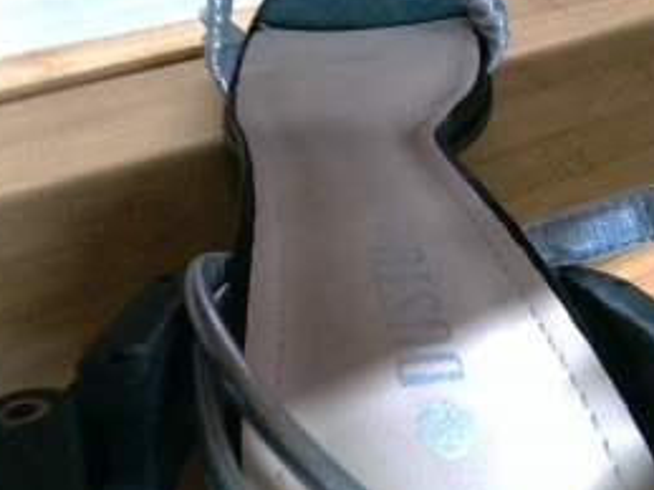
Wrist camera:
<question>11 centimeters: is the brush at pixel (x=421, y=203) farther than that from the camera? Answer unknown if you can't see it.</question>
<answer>unknown</answer>
<question>Depth to point (x=29, y=372), please.</question>
<answer>13.0 centimeters.</answer>
<question>i need the depth for the sandal at pixel (x=407, y=339)
Answer unknown if you can't see it.</question>
<answer>7.7 centimeters.</answer>
